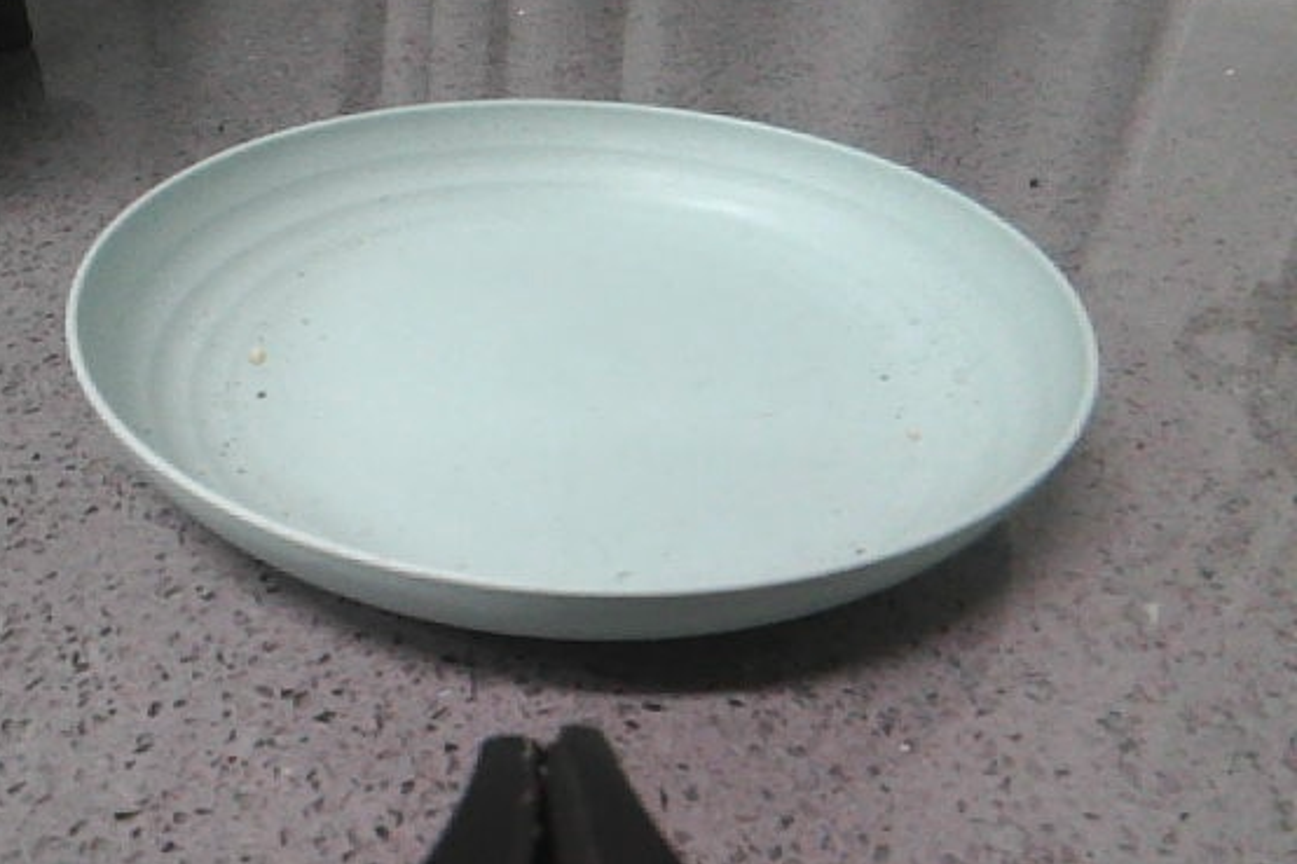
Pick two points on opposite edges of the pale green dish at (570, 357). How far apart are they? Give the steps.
Physical size ≈ 18.5 cm
Edges: (76, 371), (1099, 371)
Size in the image = 1099 - 76 = 1023 px
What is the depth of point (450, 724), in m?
0.180
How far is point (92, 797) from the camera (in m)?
0.167
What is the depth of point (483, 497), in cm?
22.1
